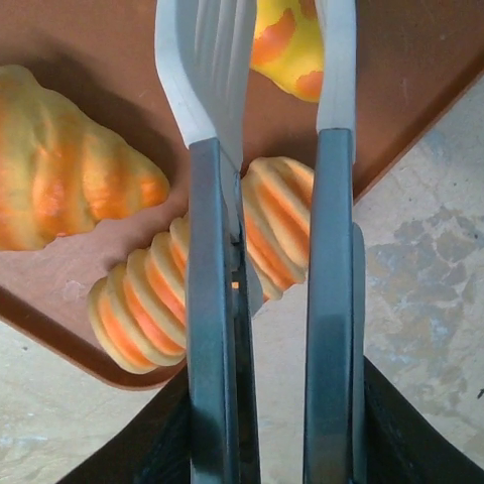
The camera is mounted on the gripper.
The lateral offset of the ridged horn near (150, 303) from the gripper fingertips is 6.1 cm to the left.
Along the gripper's pointing direction, the ridged horn near (150, 303) lies ahead of the fingertips by 8.5 cm.
